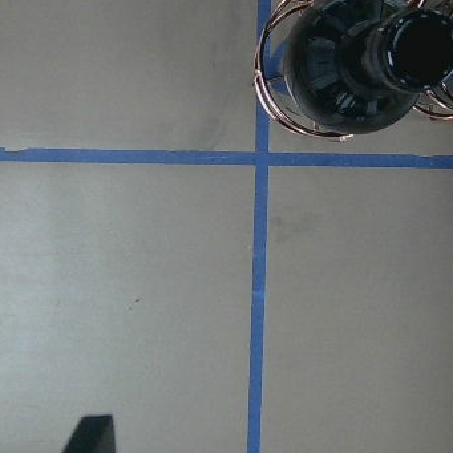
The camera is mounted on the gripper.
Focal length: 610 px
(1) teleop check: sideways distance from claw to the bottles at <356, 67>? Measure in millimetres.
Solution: 32 mm to the right
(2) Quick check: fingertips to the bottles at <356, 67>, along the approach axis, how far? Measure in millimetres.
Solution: around 111 mm
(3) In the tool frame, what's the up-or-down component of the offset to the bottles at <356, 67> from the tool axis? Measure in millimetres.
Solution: 105 mm up
